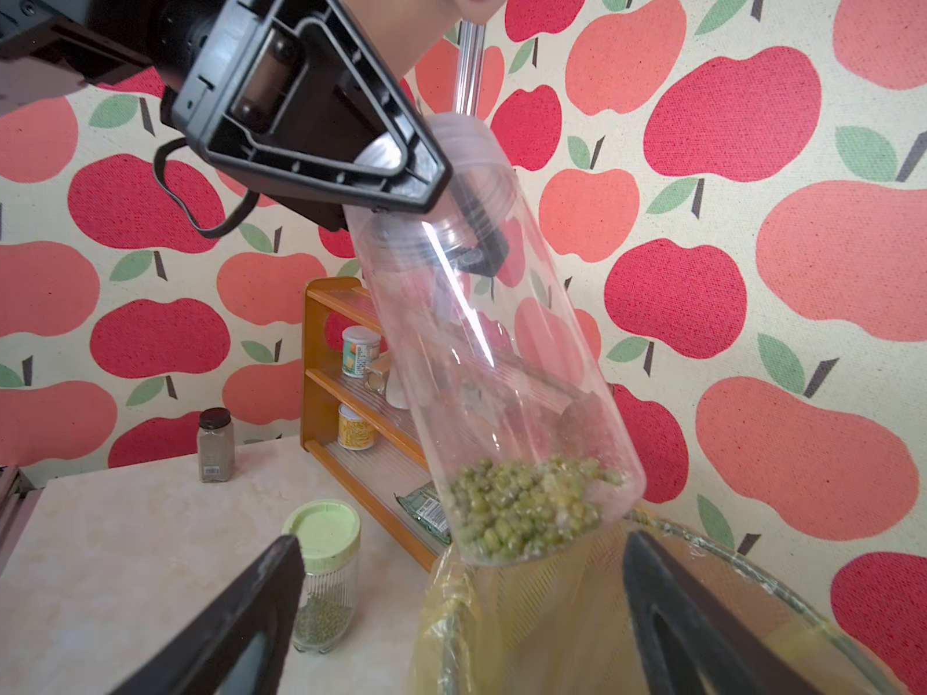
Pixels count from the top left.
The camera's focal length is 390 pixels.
left or right of the gripper, the jar at x=325, y=525?

Left

how far do the fingers have to go forward to get to the jar at x=325, y=525
(Unit: millimeters)

Approx. 229 mm

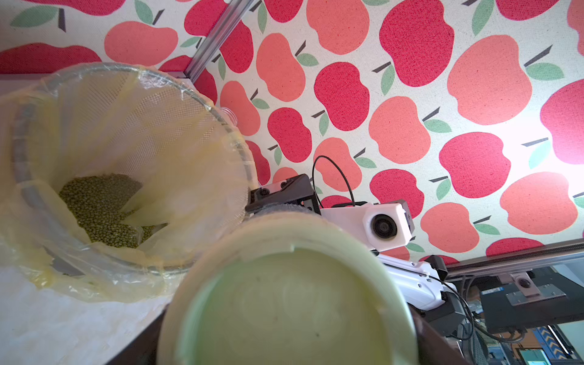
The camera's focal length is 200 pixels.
left or right of the gripper, the yellow bag at x=104, y=118?

Left

how far do the fingers have to go forward to get to the yellow bag at x=104, y=118
(Unit: millimeters)

Approx. 199 mm

